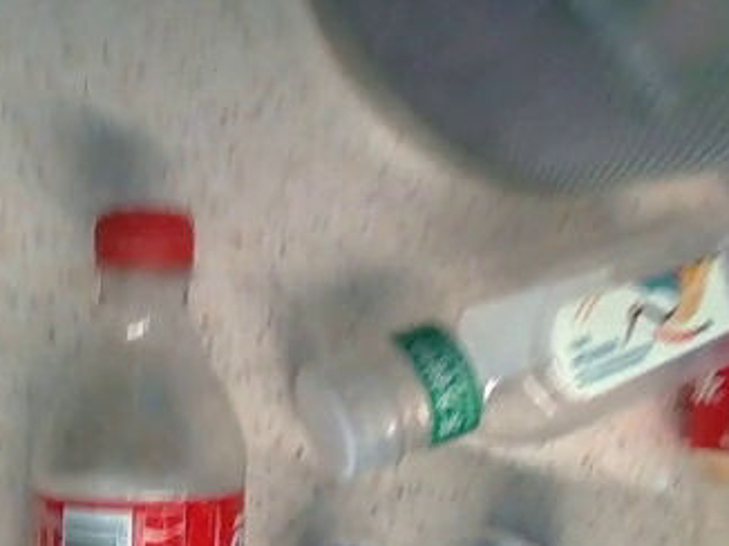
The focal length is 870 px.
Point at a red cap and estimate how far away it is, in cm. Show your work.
Location: (150, 240)
Edge pixels: (95, 238), (193, 238)
Span in the image = 193 - 95 = 98 px
Actual span: about 2.9 cm
Depth = focal length * actual span / span in the image = 870 * 2.9 / 98 = 25.7 cm
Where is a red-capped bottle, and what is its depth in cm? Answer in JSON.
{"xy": [141, 464], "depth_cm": 23.1}
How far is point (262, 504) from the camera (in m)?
0.302
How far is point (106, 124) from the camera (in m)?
0.293
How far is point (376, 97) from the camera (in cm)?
32.7
